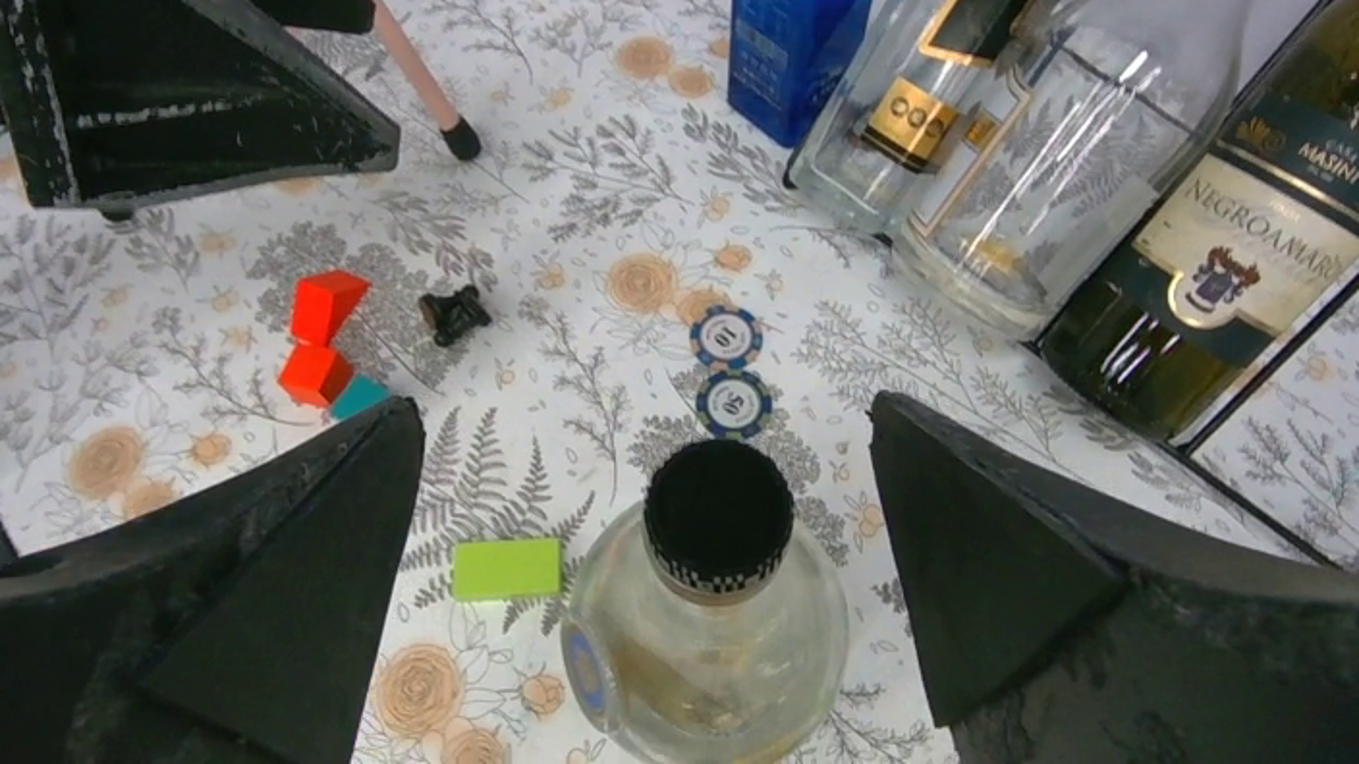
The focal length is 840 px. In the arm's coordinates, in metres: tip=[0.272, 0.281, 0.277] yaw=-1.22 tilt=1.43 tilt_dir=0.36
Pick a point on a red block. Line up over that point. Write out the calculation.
Red block: pixel (331, 292)
Going straight down, the gripper lands at: (684, 662)
Gap right in the image ≈ -0.190 m
Gap up in the image ≈ 0.190 m
Image right, in the arm's axes = (cos(yaw), sin(yaw)) = (cos(-1.22), sin(-1.22)) = (0.344, -0.939)
Image up, in the arm's axes = (-sin(yaw), cos(yaw)) = (0.939, 0.344)
Move = gap right · image right + gap up · image up = -0.190 · (0.344, -0.939) + 0.190 · (0.939, 0.344) = (0.113, 0.244) m
Target = tip + move = (0.272, 0.281) + (0.113, 0.244) = (0.385, 0.525) m
Length of the move = √(0.113² + 0.244²) = 0.269 m
Already lined up (within 0.02 m)? 0.269 ≥ 0.02, so no
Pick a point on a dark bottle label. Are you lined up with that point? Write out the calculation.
Dark bottle label: pixel (1263, 224)
Going straight down, the gripper lands at: (684, 662)
Gap right in the image ≈ 0.243 m
Gap up in the image ≈ 0.143 m
Image right, in the arm's axes = (cos(yaw), sin(yaw)) = (cos(-1.22), sin(-1.22)) = (0.344, -0.939)
Image up, in the arm's axes = (-sin(yaw), cos(yaw)) = (0.939, 0.344)
Move = gap right · image right + gap up · image up = 0.243 · (0.344, -0.939) + 0.143 · (0.939, 0.344) = (0.218, -0.179) m
Target = tip + move = (0.272, 0.281) + (0.218, -0.179) = (0.490, 0.102) m
Length of the move = √(0.218² + (-0.179)²) = 0.282 m
Lined up (within 0.02 m)? 0.282 ≥ 0.02, so no
